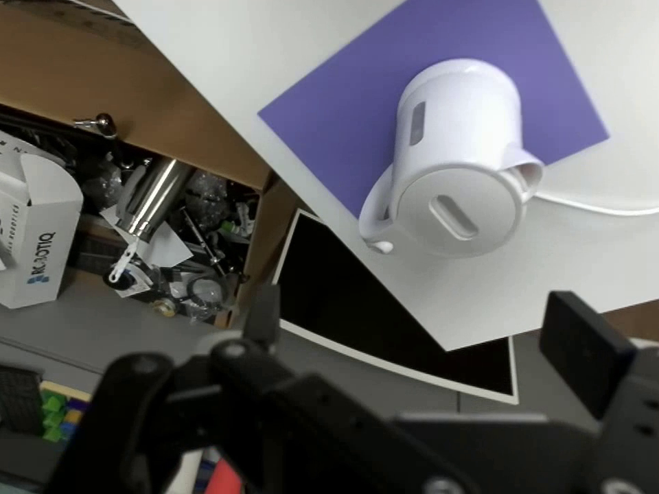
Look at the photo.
Which is closest to the camera between the likely button at (383, 247) and the open cardboard box at (103, 75)? likely button
The point at (546, 209) vs the handle at (373, 209): is the first one farther from the camera? True or false? true
is the point at (401, 106) closer than 10 inches to the camera
True or false? false
Which is closer: the point at (180, 259), the point at (484, 206)? point at (484, 206)
So is the point at (163, 72) further from the camera than 24 inches, would you say? True or false? true
